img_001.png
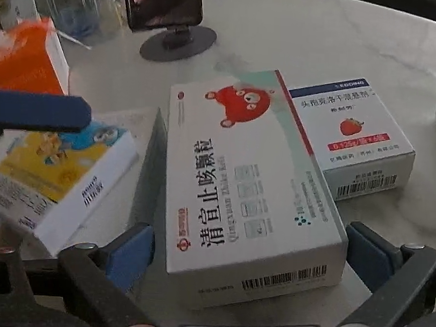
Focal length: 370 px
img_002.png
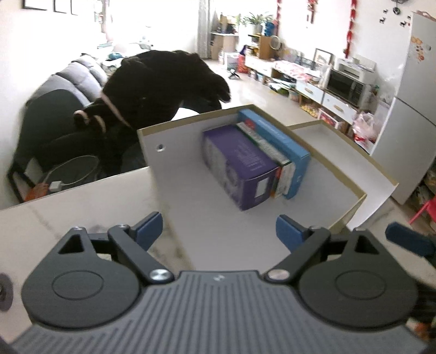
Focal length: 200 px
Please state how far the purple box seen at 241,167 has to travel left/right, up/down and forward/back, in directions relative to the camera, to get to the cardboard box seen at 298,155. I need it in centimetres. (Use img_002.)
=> 8.6 cm right, 1.8 cm up, 0.8 cm back
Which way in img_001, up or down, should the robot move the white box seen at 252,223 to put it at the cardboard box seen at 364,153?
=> up
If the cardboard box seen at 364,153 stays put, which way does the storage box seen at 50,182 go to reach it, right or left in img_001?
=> right
